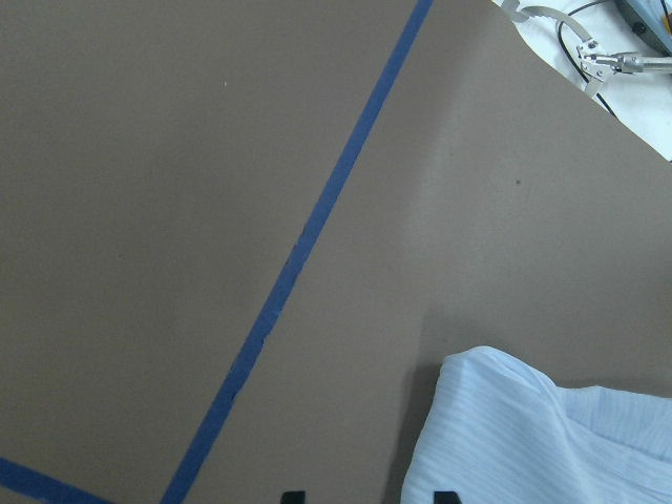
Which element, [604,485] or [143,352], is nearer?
[143,352]

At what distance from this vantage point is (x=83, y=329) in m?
0.23

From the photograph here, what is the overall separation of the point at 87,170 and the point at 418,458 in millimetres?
233

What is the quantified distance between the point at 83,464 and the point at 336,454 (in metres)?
0.12

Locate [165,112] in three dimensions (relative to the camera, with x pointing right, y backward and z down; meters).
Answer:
(-0.092, -0.262, -0.076)

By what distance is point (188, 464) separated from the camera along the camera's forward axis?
230mm

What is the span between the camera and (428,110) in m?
0.33

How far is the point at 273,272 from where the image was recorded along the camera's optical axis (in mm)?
266

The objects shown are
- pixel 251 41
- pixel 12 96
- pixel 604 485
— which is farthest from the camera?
pixel 604 485

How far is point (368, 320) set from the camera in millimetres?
282

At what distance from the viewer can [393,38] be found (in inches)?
13.20

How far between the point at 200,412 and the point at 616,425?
0.935 ft

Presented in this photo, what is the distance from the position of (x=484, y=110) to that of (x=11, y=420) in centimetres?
33.6

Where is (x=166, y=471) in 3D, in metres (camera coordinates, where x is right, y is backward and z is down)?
(-0.079, -0.226, 0.101)

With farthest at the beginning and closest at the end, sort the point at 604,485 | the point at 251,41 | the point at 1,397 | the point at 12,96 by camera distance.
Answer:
the point at 604,485, the point at 251,41, the point at 12,96, the point at 1,397

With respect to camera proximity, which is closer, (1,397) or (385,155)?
(1,397)

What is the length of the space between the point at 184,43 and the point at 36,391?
194 millimetres

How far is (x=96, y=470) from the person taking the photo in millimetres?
215

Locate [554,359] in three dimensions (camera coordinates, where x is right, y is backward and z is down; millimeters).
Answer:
(148, -331, 71)

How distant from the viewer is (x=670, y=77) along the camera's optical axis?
644 mm

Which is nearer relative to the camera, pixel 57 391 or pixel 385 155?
pixel 57 391

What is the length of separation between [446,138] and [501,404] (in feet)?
0.58

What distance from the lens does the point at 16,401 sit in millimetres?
209
